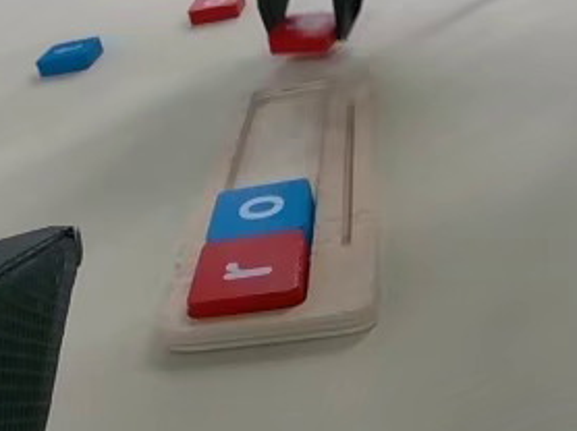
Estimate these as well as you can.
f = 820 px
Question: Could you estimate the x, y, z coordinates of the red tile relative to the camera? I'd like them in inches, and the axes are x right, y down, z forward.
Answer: (-0.5, 0.7, 8.6)

